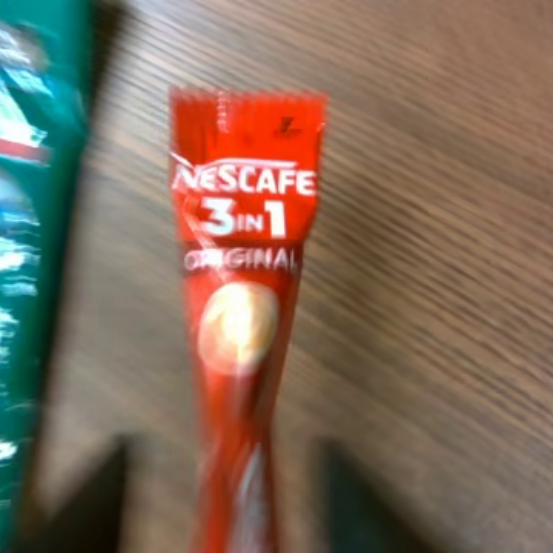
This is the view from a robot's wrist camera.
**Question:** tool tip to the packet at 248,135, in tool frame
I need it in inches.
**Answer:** The fingertips need to go 0.2 inches to the right, 2.2 inches up and 1.2 inches forward.

